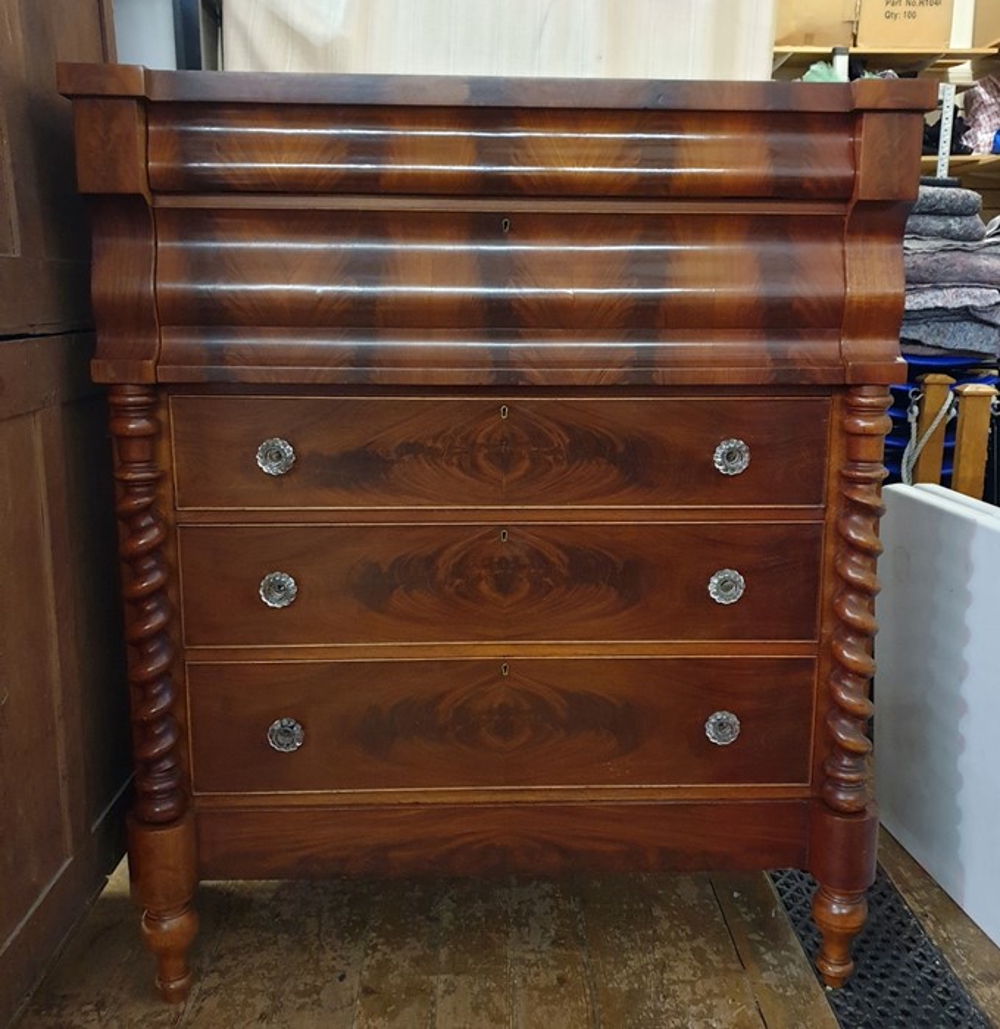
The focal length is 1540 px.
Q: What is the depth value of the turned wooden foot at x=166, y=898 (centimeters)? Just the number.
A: 230.8
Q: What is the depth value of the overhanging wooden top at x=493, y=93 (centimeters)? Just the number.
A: 213.6
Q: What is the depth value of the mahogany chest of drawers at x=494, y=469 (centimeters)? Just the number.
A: 225.5
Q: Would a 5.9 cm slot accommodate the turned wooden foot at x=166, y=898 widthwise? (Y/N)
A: N
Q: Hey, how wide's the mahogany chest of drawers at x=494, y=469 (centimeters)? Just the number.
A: 115.6
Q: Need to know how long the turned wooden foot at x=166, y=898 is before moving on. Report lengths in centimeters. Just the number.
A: 26.5
